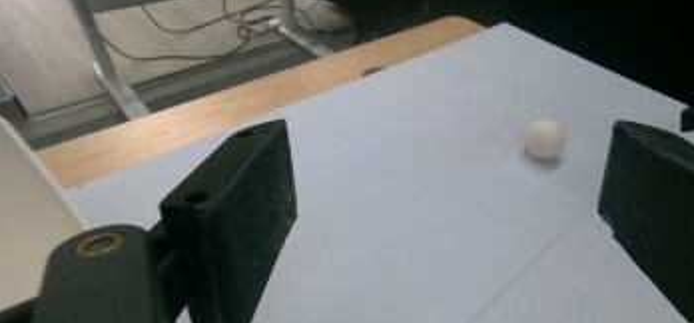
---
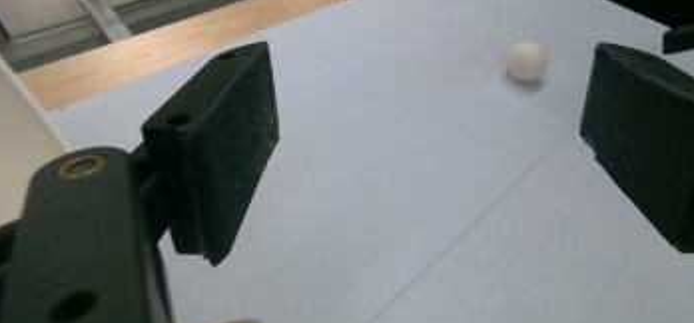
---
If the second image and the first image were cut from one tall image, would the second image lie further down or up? down
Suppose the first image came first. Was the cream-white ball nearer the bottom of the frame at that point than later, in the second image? yes
